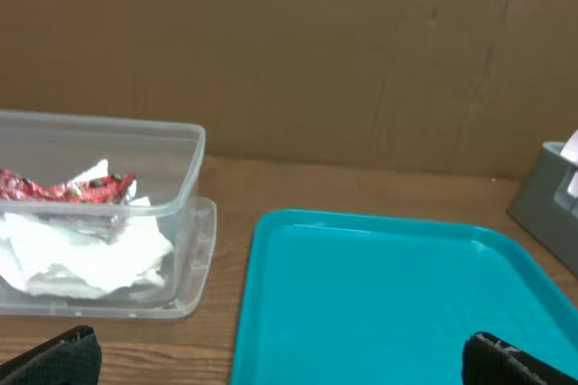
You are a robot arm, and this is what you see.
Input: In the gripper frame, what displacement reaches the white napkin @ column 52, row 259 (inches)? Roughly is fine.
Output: 7 inches to the left; 4 inches down; 7 inches forward.
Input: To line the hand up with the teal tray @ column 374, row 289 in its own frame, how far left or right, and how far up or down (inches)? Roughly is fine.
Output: 3 inches to the right; 6 inches down.
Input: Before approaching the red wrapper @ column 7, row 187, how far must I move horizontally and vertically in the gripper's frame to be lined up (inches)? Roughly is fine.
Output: 10 inches to the left; 2 inches down.
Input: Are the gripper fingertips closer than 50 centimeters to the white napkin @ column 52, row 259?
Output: Yes.
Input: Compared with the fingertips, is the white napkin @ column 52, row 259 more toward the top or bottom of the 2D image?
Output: Top.
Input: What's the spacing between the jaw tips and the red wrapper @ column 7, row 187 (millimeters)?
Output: 349 millimeters.
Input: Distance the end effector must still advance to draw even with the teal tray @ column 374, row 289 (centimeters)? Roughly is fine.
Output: 23 centimeters.
